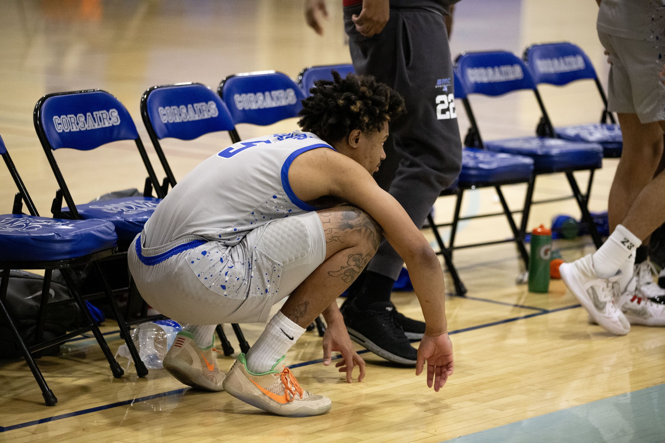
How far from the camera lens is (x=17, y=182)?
570 cm

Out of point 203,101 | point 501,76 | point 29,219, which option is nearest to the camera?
point 29,219

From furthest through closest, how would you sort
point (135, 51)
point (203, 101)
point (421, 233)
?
point (135, 51)
point (203, 101)
point (421, 233)

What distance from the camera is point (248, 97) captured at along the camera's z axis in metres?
7.27

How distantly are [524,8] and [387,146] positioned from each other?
1360 inches

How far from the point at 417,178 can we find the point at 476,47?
19942mm

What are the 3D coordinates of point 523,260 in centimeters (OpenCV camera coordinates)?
(108, 22, 902)

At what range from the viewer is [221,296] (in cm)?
445

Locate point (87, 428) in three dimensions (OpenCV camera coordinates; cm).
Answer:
(-69, 58, 447)

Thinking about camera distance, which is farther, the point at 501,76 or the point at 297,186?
the point at 501,76

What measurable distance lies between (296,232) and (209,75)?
14.8 metres

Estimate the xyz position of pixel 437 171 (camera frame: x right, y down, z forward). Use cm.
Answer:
(39, -18, 586)

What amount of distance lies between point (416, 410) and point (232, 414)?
545mm

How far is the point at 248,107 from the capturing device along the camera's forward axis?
724 centimetres

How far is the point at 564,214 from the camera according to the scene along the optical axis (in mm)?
10781

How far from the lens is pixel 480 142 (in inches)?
338

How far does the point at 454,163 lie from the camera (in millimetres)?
5914

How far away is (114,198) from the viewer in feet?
22.8

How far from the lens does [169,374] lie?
5.57 metres

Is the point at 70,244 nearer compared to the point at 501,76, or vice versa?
the point at 70,244

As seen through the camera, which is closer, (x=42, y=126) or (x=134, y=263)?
(x=134, y=263)

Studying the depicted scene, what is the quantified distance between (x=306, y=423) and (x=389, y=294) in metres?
1.36

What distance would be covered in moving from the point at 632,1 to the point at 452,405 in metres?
2.17
